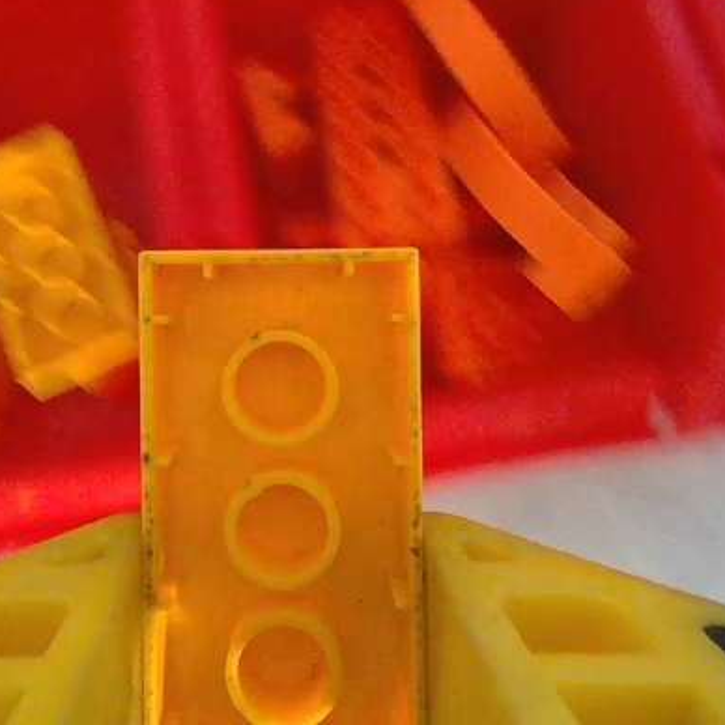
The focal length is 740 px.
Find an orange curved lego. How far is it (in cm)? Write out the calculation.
Position in the image: (471, 51)
Opposite edges: (454, 78), (503, 43)
Size in pixels = sqrt((503 - 454)^2 + (78 - 43)^2) = 60 px
Actual size ≈ 1.5 cm
Depth = focal length * actual size / size in pixels = 740 * 1.5 / 60 = 18.5 cm
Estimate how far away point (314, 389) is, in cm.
8.5
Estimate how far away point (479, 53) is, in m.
0.20
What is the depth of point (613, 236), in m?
0.20
